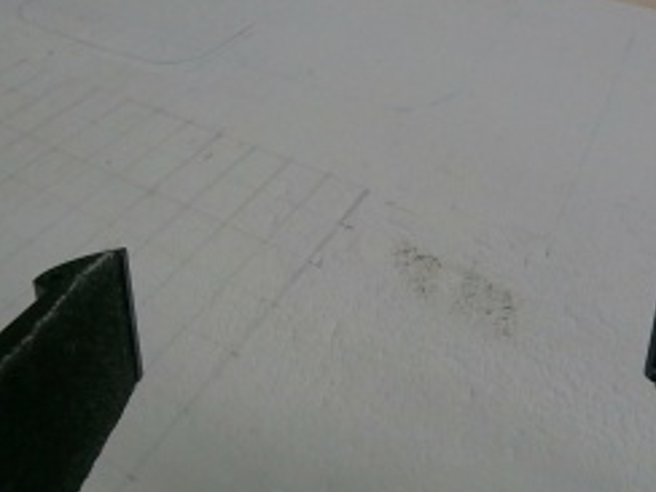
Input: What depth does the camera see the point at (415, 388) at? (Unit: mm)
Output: 182
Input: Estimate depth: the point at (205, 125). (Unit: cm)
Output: 28.0
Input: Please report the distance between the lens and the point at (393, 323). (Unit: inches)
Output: 7.9
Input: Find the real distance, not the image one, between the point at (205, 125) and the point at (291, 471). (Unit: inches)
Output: 6.9
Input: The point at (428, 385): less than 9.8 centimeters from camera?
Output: no
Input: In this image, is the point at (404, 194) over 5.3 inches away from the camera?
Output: yes
